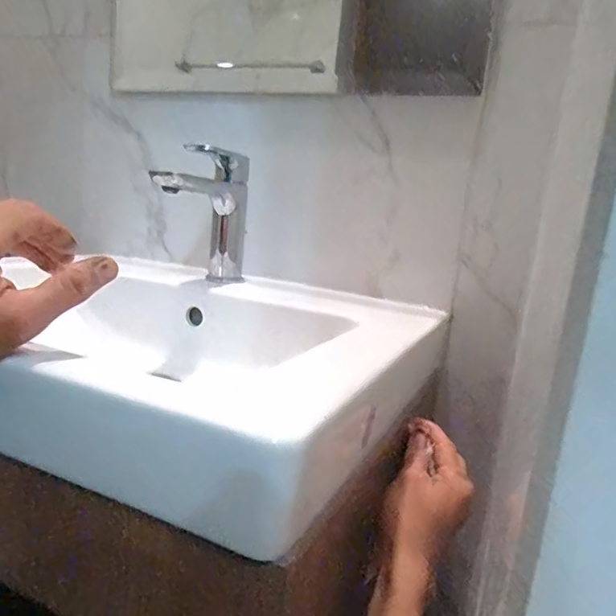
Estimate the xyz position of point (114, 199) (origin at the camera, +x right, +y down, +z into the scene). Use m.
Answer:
(-0.291, -0.164, 0.774)

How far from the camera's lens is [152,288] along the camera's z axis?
0.608m

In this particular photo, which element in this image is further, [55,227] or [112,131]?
[112,131]

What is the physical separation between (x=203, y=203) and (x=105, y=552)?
526 millimetres

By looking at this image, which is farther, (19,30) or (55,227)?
(19,30)

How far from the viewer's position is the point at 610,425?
0.066 meters

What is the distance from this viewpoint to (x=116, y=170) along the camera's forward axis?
754 millimetres

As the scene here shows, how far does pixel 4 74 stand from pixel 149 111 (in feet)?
1.055

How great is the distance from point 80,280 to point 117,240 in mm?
529

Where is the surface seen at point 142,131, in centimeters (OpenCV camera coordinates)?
(-23.0, -24.6, 71.6)

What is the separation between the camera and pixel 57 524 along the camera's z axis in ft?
2.415

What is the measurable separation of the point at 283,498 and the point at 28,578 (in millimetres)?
707

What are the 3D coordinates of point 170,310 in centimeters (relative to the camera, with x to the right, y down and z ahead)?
(-16.3, 0.2, 60.7)

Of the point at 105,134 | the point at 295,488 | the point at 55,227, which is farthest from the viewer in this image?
the point at 105,134

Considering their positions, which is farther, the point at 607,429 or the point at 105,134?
the point at 105,134

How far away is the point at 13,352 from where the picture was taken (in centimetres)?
29.4

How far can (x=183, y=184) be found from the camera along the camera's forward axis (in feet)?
1.742

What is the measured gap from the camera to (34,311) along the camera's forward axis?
28.4 centimetres

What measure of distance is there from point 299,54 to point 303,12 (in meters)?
0.120

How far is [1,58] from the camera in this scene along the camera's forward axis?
78.6 centimetres

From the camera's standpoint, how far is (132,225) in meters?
0.794

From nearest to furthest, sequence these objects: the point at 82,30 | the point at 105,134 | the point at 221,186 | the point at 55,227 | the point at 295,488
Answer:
the point at 295,488
the point at 55,227
the point at 221,186
the point at 105,134
the point at 82,30

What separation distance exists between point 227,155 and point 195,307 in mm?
179
